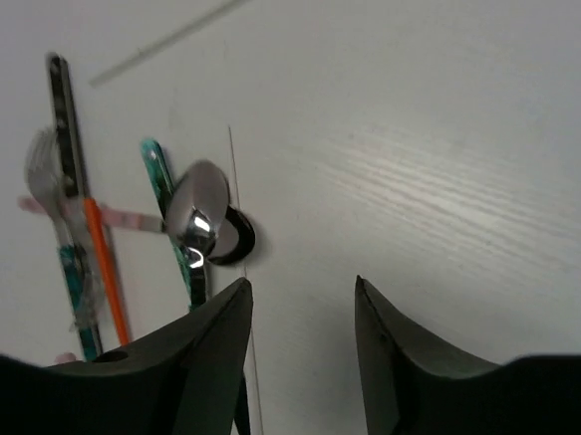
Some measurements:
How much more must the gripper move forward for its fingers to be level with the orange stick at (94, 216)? 112 millimetres
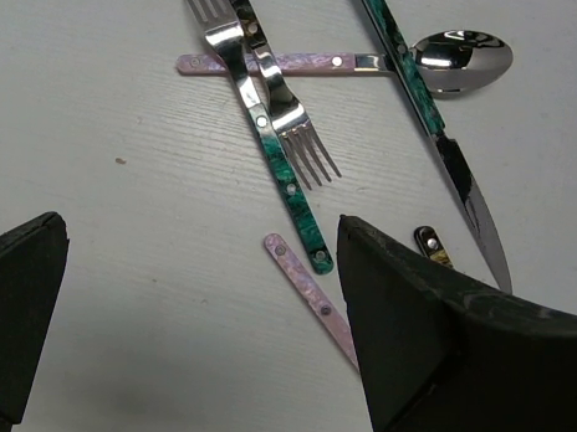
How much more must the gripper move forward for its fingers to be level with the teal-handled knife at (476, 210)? 96 millimetres
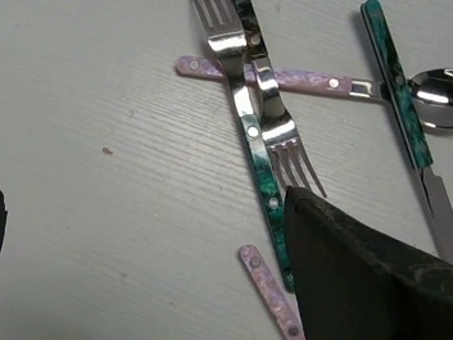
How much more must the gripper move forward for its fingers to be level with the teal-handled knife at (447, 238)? 72 millimetres
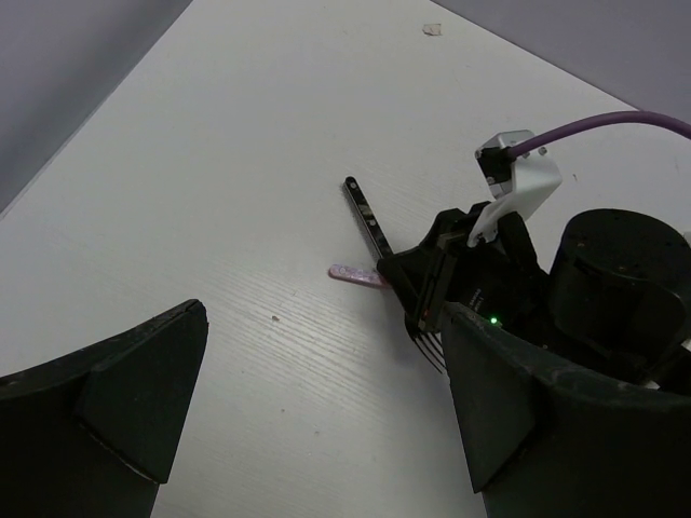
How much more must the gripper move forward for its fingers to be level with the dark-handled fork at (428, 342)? 105 millimetres
